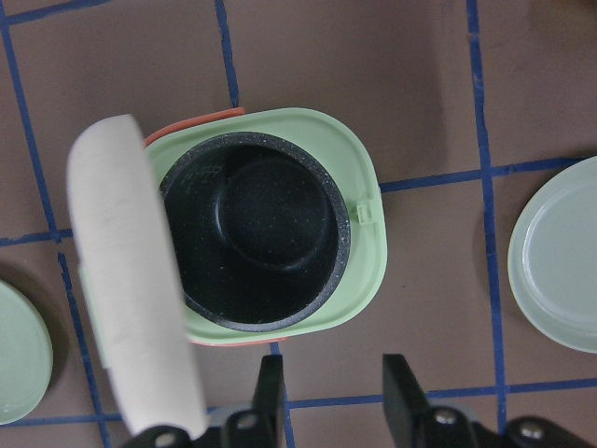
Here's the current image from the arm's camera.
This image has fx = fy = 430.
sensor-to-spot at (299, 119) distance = 29.1 centimeters
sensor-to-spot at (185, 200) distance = 34.8 centimeters
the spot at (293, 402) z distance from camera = 51.1 centimeters
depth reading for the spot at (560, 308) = 44.3 centimeters
